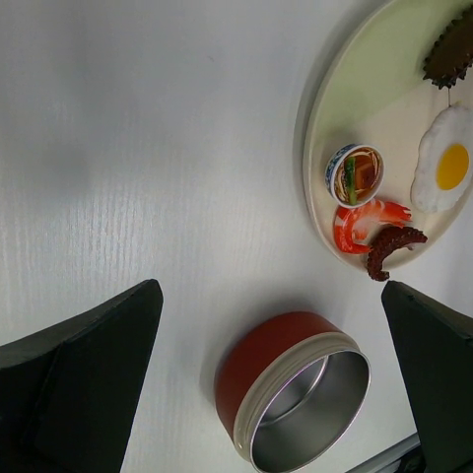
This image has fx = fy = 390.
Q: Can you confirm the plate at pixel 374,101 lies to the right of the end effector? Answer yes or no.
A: Yes.
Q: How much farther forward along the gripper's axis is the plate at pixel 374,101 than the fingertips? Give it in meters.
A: 0.157 meters.
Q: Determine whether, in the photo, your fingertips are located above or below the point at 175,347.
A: Above.
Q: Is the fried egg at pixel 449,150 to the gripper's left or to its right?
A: Right.
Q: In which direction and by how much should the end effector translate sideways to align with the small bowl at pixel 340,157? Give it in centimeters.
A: Right by 3.8 centimeters.
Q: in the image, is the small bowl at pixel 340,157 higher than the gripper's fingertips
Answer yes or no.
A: Yes.
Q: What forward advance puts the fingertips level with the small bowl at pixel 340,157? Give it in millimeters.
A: 108 millimeters.
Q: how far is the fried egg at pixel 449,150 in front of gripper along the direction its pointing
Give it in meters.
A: 0.178 meters.
